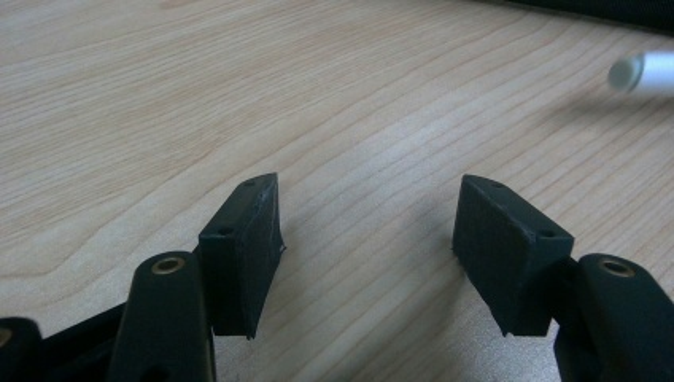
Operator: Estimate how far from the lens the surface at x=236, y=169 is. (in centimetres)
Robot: It's roughly 12.0 cm from the lens.
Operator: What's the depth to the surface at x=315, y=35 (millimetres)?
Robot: About 154 mm.
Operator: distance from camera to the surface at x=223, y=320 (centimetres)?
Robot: The depth is 6.9 cm.
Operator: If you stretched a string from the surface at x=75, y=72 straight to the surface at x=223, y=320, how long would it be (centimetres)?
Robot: I get 13.7 cm.
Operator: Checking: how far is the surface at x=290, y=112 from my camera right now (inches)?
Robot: It's 5.2 in away.
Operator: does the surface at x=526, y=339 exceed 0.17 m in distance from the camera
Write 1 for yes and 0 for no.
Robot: 0
